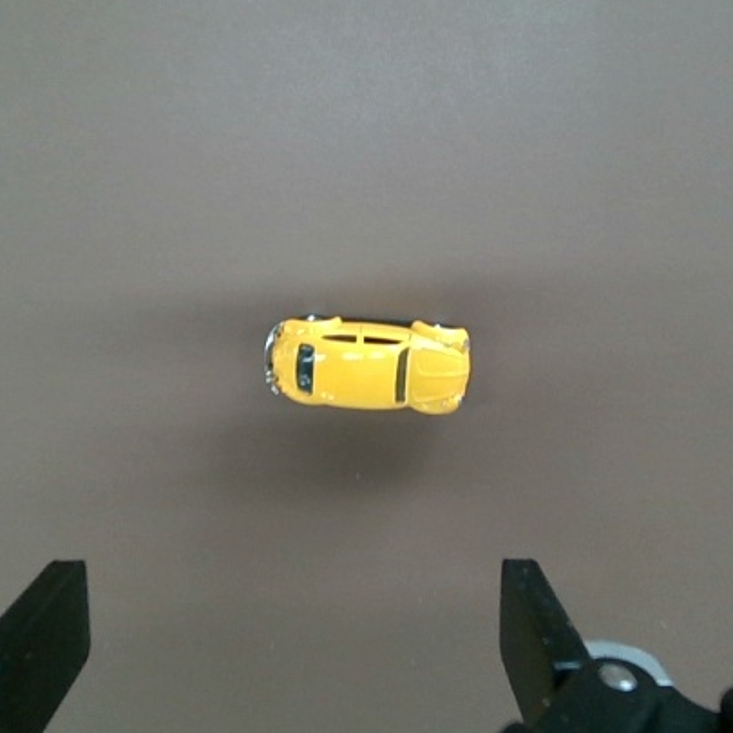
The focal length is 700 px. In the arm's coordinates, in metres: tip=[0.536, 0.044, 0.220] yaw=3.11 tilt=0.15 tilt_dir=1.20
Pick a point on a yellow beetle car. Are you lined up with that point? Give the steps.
Yellow beetle car: pixel (324, 361)
Spot straight below the gripper: (338, 342)
Offset right in the image ~ -0.008 m
Offset up in the image ~ -0.008 m
Image right, in the arm's axes = (cos(yaw), sin(yaw)) = (cos(3.11), sin(3.11)) = (-1.000, 0.032)
Image up, in the arm's axes = (-sin(yaw), cos(yaw)) = (-0.032, -1.000)
Move = offset right * image right + offset up * image up = -0.008 * (-1.000, 0.032) + (-0.008) * (-0.032, -1.000) = (0.008, 0.008) m
New position = tip + move = (0.536, 0.044) + (0.008, 0.008) = (0.544, 0.052) m
Length of the move = sqrt(0.008**2 + 0.008**2) = 0.011 m
Lined up (within 0.02 m)? 0.011 < 0.02, so yes
